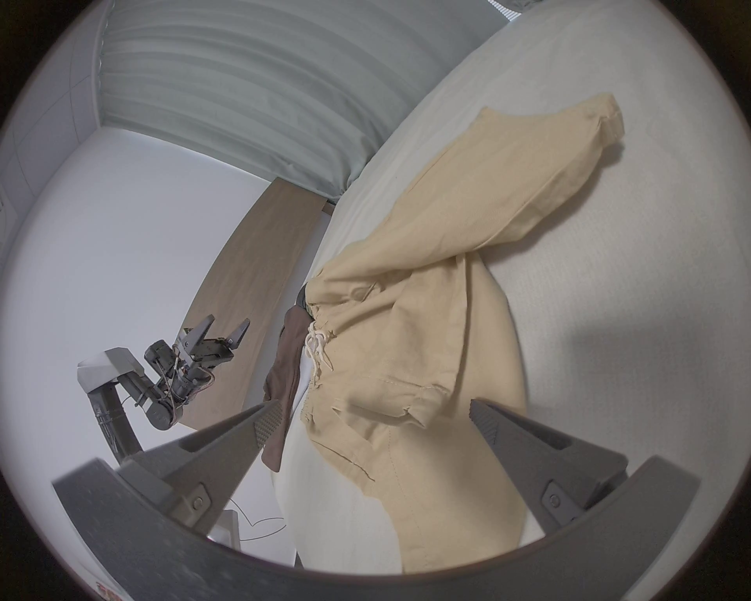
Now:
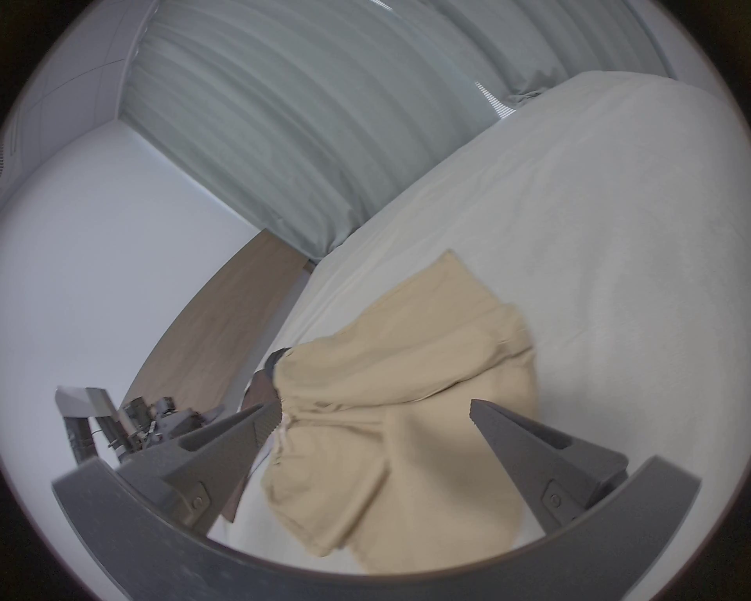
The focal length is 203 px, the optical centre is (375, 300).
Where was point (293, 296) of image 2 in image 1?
[318, 238]
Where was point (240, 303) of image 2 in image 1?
[265, 252]
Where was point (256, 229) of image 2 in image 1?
[267, 181]
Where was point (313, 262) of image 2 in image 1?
[332, 202]
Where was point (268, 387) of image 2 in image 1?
[301, 316]
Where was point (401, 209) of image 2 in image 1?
[419, 116]
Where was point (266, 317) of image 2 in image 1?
[293, 263]
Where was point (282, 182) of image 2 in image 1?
[284, 124]
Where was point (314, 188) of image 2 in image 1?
[320, 122]
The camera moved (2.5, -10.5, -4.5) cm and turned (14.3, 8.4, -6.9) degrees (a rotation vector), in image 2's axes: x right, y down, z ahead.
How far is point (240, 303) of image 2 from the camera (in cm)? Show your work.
In image 1: (265, 252)
Lens distortion: too large to triangulate
Estimated depth ≈ 98.7 cm
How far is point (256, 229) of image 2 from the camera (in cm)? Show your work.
In image 1: (267, 181)
Lens distortion: too large to triangulate
Estimated depth ≈ 129.8 cm
